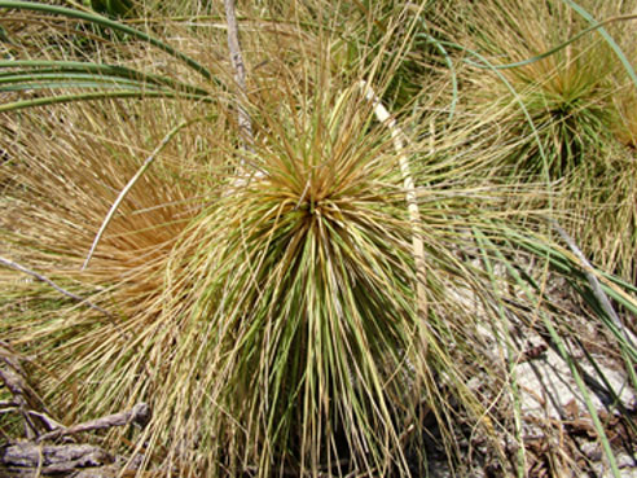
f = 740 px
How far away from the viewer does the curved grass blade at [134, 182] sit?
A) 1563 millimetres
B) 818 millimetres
B)
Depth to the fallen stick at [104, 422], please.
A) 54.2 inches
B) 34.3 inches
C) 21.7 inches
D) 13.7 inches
B)
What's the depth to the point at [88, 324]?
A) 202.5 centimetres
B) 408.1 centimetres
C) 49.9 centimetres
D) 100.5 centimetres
D)
